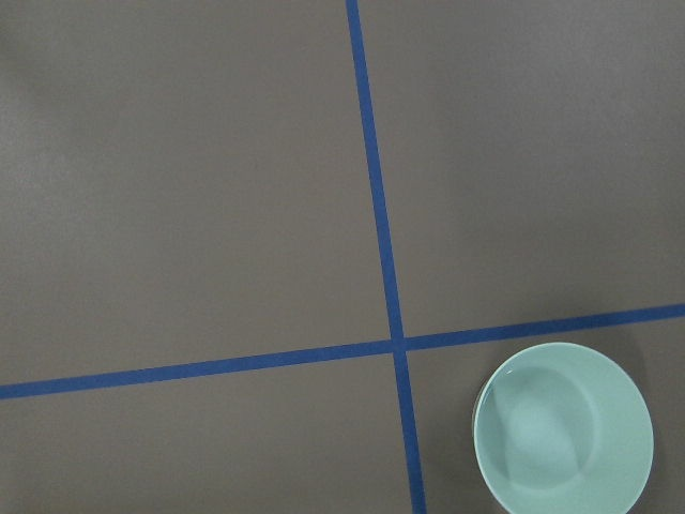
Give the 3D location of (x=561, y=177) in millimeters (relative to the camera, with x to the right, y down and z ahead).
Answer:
(166, -63, 378)

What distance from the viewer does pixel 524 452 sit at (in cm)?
34.2

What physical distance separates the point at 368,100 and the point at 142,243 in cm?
19.7

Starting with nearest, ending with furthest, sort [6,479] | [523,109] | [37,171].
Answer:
1. [6,479]
2. [37,171]
3. [523,109]

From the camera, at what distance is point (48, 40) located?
0.373 meters

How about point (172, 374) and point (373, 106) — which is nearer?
point (172, 374)

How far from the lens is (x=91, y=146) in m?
0.362

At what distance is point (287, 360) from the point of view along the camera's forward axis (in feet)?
1.139

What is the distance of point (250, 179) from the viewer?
364mm

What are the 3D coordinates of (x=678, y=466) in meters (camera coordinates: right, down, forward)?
(0.238, 0.146, 0.351)

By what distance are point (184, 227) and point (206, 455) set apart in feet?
0.518

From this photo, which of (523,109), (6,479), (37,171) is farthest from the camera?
(523,109)

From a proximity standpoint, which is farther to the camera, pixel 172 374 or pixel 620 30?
pixel 620 30

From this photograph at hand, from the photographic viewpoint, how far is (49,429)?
33.1cm

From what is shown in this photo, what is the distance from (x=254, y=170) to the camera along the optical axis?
0.365 meters

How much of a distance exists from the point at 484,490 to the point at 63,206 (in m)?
0.355

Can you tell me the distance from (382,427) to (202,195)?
0.208m

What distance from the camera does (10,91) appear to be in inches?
14.36

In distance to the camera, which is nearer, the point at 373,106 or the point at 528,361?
the point at 528,361

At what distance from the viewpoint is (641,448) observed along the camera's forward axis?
331 millimetres

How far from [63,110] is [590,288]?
1.341 feet

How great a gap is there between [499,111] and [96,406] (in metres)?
0.360

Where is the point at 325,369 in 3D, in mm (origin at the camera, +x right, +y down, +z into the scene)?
(-12, 77, 347)
